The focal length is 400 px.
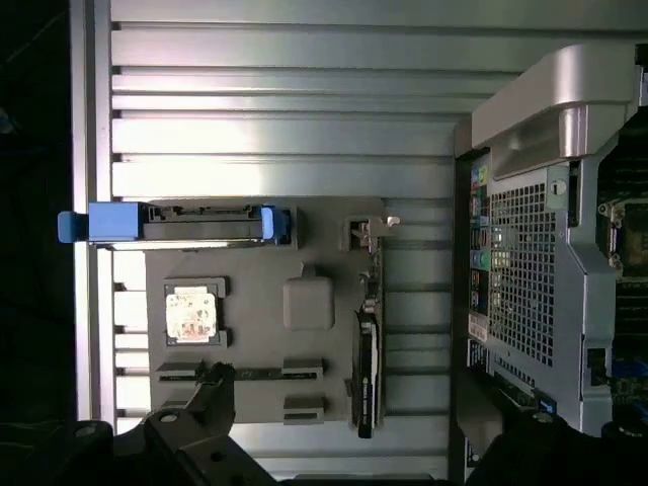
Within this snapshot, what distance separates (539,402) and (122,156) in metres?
0.389

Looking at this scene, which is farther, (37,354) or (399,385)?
(37,354)

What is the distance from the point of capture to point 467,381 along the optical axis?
130 mm

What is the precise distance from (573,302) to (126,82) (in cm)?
39.5

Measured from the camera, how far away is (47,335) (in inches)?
47.02

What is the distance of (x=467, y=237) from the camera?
35.7 centimetres

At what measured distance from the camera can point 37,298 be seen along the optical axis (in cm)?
118.9

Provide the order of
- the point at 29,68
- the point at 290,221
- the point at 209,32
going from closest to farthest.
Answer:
1. the point at 290,221
2. the point at 209,32
3. the point at 29,68

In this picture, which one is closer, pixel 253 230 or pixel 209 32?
pixel 253 230

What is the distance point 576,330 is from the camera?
21.2 centimetres

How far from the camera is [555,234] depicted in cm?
23.1

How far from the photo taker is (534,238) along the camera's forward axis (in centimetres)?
25.4

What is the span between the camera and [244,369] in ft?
1.205

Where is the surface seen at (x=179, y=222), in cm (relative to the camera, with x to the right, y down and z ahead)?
(-7.7, -1.4, 21.4)

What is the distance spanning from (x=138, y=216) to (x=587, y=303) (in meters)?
0.240

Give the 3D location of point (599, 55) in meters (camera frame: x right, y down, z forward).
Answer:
(0.141, -0.099, 0.201)

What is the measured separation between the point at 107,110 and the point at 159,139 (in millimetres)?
54

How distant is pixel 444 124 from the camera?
0.368 meters

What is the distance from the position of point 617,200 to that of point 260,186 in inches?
12.70

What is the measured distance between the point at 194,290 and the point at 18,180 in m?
1.174

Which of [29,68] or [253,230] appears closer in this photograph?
[253,230]

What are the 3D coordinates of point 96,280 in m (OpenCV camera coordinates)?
(-0.212, 0.031, 0.370)

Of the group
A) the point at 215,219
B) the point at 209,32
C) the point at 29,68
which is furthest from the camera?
the point at 29,68
